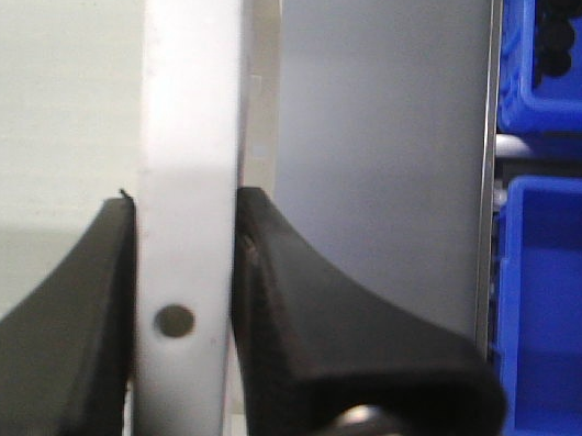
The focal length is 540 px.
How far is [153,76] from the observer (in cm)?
9.4

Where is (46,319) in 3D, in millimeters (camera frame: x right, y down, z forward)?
(-32, 13, 73)

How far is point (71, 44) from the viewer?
312 millimetres

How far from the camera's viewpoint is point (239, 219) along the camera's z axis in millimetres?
104

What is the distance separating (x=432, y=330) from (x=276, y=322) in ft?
0.064

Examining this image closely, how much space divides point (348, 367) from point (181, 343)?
0.151 feet

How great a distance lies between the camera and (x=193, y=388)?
94 mm

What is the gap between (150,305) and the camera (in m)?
0.094

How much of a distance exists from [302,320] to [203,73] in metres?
0.049

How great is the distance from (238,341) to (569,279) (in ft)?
2.814

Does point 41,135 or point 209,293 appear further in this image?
point 41,135

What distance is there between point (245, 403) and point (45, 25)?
28.9cm

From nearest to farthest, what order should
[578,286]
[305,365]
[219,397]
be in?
1. [305,365]
2. [219,397]
3. [578,286]

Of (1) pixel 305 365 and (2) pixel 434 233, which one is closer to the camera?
(1) pixel 305 365

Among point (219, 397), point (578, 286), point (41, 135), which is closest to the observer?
point (219, 397)

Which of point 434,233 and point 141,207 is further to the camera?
point 434,233

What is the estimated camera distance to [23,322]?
0.073 m

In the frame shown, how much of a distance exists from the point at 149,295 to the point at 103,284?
0.012 meters

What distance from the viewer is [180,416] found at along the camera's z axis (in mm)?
95

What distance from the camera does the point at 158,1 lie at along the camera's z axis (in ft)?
0.305

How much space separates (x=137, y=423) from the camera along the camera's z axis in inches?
3.66

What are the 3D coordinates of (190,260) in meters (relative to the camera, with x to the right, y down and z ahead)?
(-0.018, 0.007, 0.095)

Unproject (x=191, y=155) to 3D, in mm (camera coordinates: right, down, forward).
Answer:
(-17, -11, 95)
